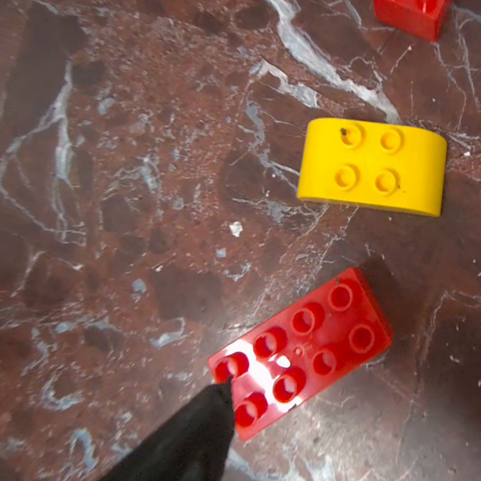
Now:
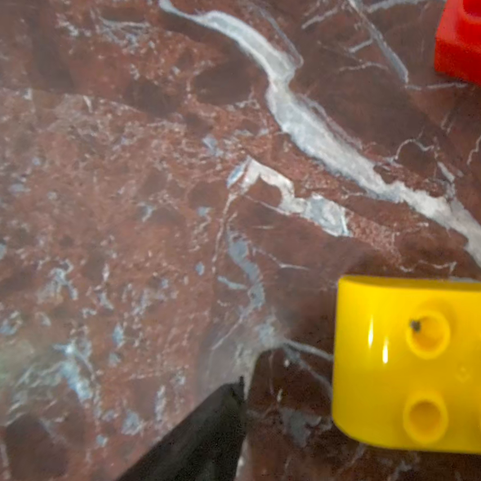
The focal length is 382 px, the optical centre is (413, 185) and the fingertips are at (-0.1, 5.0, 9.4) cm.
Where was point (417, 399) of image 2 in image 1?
[341, 168]
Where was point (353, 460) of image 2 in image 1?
[307, 232]
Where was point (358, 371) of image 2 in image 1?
[312, 157]
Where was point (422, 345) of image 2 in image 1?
[346, 141]
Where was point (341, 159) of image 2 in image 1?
[317, 64]
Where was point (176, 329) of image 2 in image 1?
[210, 152]
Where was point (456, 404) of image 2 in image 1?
[362, 172]
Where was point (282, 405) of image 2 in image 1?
[268, 199]
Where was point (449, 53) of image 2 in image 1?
[378, 3]
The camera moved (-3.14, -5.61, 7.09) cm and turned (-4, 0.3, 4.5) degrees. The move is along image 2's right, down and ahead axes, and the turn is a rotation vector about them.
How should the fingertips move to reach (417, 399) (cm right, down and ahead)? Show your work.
Match in image 1: (341, 168)
Lens distortion: small
Without the rotation = (341, 168) rotated by (4, -0.3, -4.5) degrees = (336, 147)
Shift in y = 147 - 399 = -252 px
Pixels from centre = 147 - 185 = -38 px
Depth = (focal length * move down - pixels from centre * move ahead) / shift = (382 * (-5.61) - (-38) * 7.09) / (-252) = (-2143.02 - (-269.42)) / (-252) = -1873.6 / (-252) = 7.4 cm
Right of the camera ≈ 0.1 cm
Down from the camera ≈ 3.9 cm
From the fingertips = (right, down, depth) - fingertips = (0.1, 3.9, 7.4) - (-0.1, 5.0, 9.4) = (0.2, -1.1, -2.0) cm
Would the fingertips close on that exact spot? no
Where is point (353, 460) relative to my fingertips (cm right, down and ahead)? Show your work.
Match in image 1: (307, 232)
Lens distortion: small
Without the rotation = (307, 232) rotated by (4, -0.3, -4.5) degrees = (309, 213)
Shift in y = 213 - 460 = -247 px
Pixels from centre = 213 - 185 = 28 px
Depth = (focal length * move down - pixels from centre * move ahead) / shift = (382 * (-5.61) - 28 * 7.09) / (-247) = (-2143.02 - 198.52) / (-247) = -2341.54 / (-247) = 9.5 cm
Right of the camera ≈ -1.5 cm
Down from the camera ≈ 6.4 cm
From the fingertips = (right, down, depth) - fingertips = (-1.5, 6.4, 9.5) - (-0.1, 5.0, 9.4) = (-1.4, 1.4, 0.1) cm
Would the fingertips close on that exact spot? maybe
